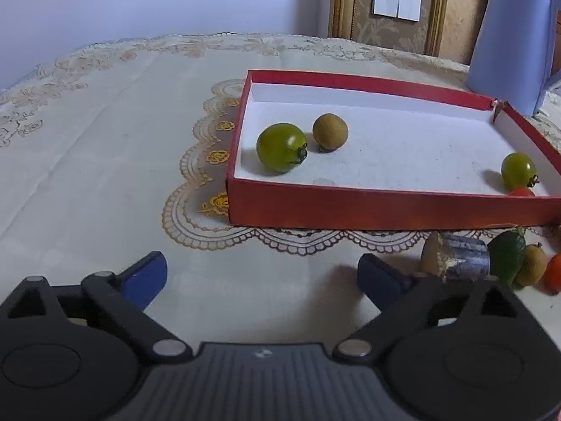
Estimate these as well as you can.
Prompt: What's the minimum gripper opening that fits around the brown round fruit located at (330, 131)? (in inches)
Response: roughly 1.1 inches

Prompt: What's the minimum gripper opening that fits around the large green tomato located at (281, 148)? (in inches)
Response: roughly 1.4 inches

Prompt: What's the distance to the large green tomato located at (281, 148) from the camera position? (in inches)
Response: It's 7.9 inches away.

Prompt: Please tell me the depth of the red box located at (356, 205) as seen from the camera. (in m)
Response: Roughly 0.163 meters from the viewpoint.

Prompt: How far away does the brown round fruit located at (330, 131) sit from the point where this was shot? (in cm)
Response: Close to 23.1 centimeters.

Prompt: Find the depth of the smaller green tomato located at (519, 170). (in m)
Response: Depth: 0.200 meters.

